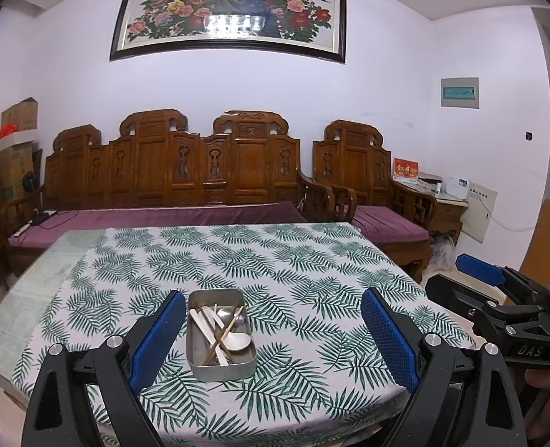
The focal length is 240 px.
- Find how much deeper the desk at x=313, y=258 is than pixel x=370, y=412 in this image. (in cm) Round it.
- Just about 47 cm.
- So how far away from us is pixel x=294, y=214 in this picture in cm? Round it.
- Estimated at 149 cm.
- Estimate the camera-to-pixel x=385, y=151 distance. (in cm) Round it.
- Depth: 177 cm.
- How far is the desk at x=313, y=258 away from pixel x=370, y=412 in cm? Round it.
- I get 53 cm.
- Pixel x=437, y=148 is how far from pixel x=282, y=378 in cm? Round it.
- 234 cm
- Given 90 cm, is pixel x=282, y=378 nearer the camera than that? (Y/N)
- Y
